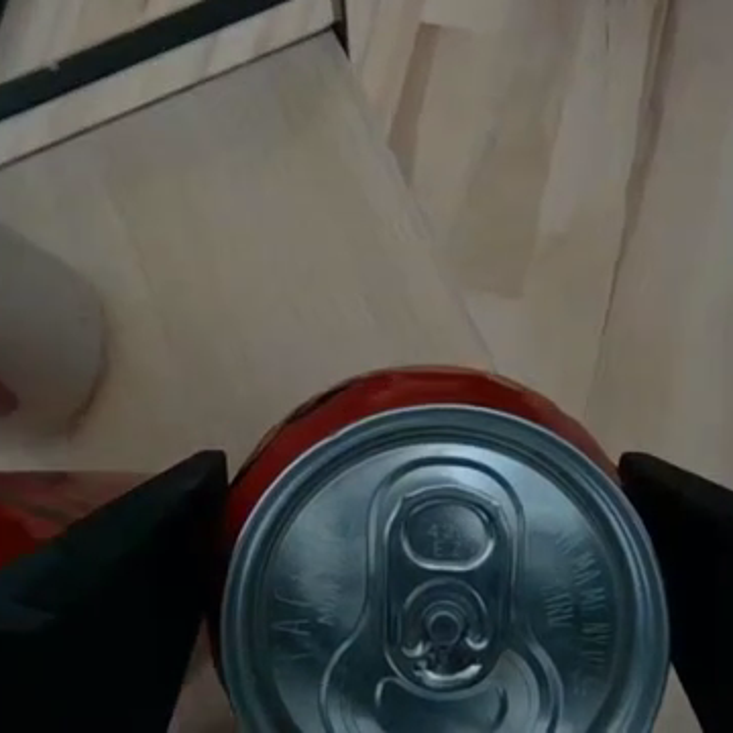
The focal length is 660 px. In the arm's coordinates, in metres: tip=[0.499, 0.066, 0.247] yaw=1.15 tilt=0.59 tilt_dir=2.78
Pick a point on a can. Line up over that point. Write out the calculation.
Can: pixel (444, 593)
Spot straight below the gripper: (425, 487)
Offset right in the image ≈ 0.001 m
Offset up in the image ≈ -0.014 m
Image right, in the arm's axes = (cos(yaw), sin(yaw)) = (cos(1.15), sin(1.15)) = (0.408, 0.913)
Image up, in the arm's axes = (-sin(yaw), cos(yaw)) = (-0.913, 0.408)
Move = offset right × image right + offset up × image up = 0.001 × (0.408, 0.913) + (-0.014) × (-0.913, 0.408) = (0.013, -0.005) m
New position = tip + move = (0.499, 0.066) + (0.013, -0.005) = (0.512, 0.061) m
Length of the move = √(0.013² + (-0.005)²) = 0.014 m
Lined up to begin with (within 0.02 m)? 0.014 < 0.02, so yes
